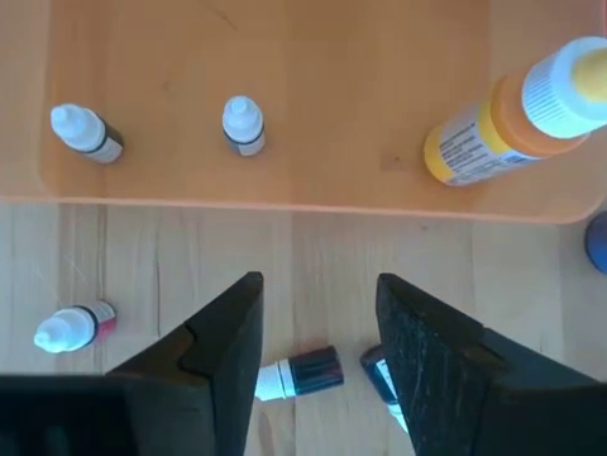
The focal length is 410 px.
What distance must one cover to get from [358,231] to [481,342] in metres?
0.144

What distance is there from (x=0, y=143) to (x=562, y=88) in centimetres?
24.3

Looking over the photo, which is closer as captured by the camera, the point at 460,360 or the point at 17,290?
the point at 460,360

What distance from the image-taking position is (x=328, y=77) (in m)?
0.215

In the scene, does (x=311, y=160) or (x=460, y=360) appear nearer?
(x=460, y=360)

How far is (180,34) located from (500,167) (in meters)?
0.168

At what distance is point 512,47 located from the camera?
223 millimetres

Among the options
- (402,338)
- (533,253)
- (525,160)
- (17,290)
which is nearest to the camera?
(402,338)

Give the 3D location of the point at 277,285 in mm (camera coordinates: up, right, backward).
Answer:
(-29, -13, -207)

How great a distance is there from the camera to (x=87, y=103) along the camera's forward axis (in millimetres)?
205

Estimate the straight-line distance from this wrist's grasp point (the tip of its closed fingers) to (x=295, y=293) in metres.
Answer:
0.100

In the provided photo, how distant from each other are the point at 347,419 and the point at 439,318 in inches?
5.91

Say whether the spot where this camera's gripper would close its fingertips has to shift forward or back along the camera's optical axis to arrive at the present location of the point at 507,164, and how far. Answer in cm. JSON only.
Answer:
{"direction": "forward", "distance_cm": 5.1}

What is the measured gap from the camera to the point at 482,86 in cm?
22.0

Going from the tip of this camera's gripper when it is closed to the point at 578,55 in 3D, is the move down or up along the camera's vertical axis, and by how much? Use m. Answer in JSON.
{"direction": "up", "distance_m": 0.069}

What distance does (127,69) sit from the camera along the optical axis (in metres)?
0.207

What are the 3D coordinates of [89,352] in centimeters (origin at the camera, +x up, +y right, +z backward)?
(-6.2, -10.6, -19.8)

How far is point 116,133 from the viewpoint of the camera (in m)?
0.198

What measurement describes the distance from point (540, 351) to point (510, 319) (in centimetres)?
2.3

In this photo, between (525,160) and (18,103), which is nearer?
(525,160)

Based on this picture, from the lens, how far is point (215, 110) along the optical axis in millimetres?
209

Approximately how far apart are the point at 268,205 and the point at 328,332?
71 mm

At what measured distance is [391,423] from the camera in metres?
0.207

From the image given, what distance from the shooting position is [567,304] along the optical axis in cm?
21.7

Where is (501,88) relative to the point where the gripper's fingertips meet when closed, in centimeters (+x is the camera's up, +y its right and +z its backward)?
(6.7, 6.3, -3.6)

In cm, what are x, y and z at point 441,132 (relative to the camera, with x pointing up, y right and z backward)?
(4.4, 6.4, -19.3)

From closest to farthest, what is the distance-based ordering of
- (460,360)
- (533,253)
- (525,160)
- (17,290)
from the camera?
(460,360), (525,160), (17,290), (533,253)
